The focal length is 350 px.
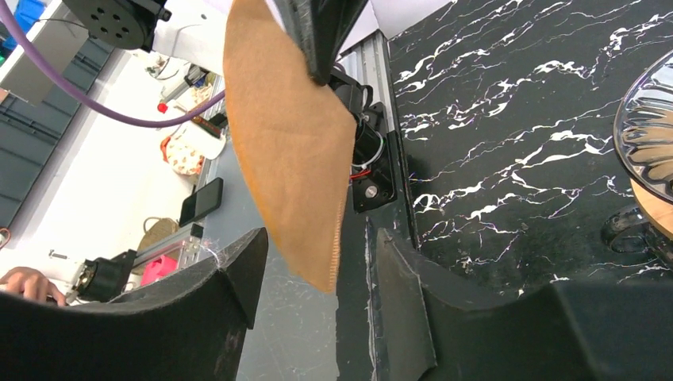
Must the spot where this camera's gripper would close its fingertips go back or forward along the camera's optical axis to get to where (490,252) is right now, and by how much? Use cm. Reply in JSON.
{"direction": "forward", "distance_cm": 21.8}

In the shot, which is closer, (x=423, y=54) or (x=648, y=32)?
(x=648, y=32)

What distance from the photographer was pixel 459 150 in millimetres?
449

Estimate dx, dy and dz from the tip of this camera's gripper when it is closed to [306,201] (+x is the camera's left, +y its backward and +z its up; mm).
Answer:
(6, -11, 14)

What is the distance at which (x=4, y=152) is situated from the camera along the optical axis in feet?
5.82

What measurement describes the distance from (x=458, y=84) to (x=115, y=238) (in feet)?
7.33

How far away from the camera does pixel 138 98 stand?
237.9cm

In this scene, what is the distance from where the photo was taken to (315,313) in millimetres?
477

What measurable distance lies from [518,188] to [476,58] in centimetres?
23.0

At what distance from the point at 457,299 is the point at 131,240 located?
2.46 m

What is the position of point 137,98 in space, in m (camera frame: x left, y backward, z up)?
(1.388, -2.375, 0.668)

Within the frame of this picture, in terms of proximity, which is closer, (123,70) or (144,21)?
(144,21)

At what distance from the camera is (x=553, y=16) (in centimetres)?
45.1

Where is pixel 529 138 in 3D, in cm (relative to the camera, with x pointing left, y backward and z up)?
(-22.4, -39.7, 6.5)

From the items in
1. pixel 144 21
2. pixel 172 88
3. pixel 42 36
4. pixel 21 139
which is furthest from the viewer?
pixel 21 139

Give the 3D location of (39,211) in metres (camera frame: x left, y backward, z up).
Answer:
(1.605, -1.833, -0.094)

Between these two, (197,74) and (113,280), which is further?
(197,74)

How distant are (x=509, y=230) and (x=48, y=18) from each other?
0.90 metres

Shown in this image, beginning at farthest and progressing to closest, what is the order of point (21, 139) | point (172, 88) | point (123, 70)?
point (123, 70) > point (21, 139) > point (172, 88)

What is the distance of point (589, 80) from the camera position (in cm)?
38.4

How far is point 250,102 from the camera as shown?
0.14m

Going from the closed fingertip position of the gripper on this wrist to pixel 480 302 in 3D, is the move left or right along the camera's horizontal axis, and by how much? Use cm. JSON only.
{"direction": "right", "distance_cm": 3.5}

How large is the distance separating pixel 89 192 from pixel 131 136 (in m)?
0.52

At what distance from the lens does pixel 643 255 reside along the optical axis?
0.29 metres

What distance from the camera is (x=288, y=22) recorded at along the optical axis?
181mm

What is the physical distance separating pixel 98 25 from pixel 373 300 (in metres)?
0.42

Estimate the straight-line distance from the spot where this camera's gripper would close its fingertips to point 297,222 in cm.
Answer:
1.2
